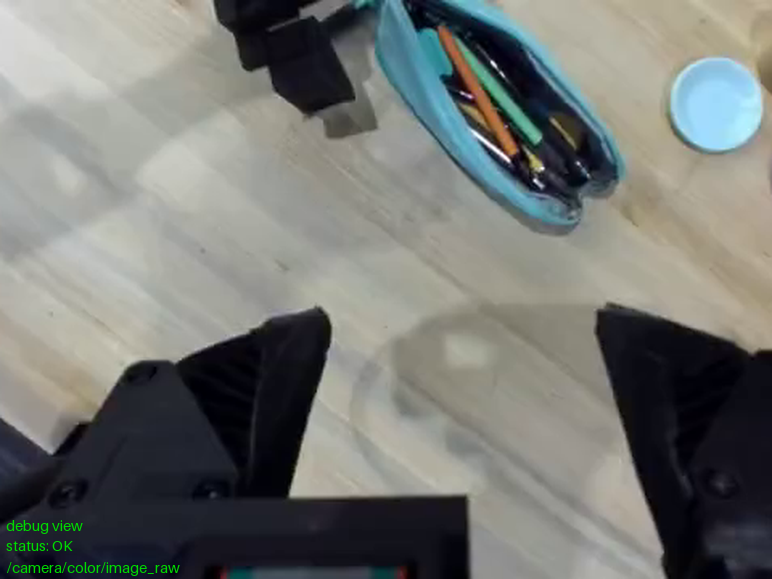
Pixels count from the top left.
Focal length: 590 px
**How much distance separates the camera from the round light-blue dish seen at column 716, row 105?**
19.7 inches

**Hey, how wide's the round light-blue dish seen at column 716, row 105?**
3.3 inches

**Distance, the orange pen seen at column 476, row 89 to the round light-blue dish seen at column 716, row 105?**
8.2 inches

